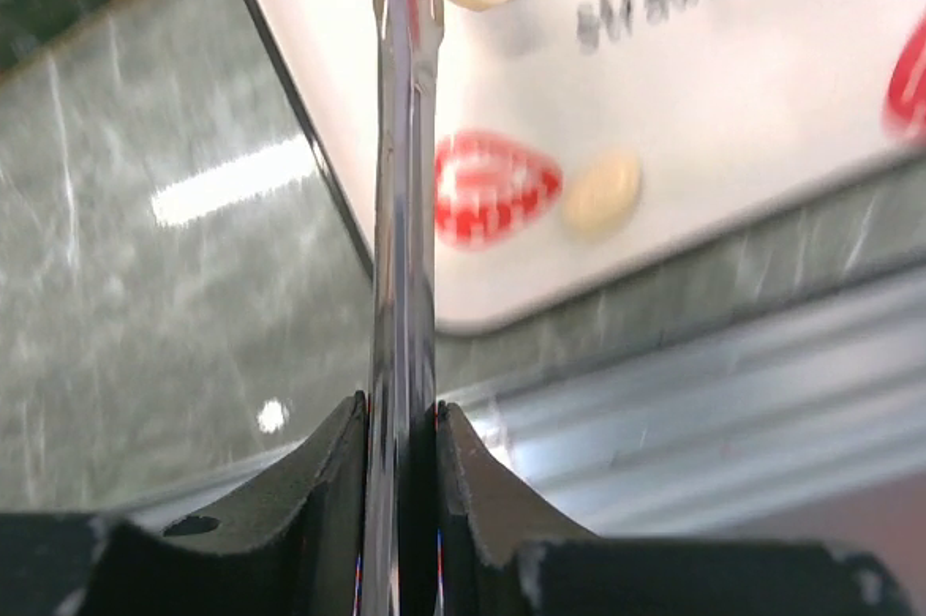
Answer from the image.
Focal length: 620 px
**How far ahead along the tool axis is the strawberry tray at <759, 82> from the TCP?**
16.8 centimetres.

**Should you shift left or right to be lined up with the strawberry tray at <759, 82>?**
Right.

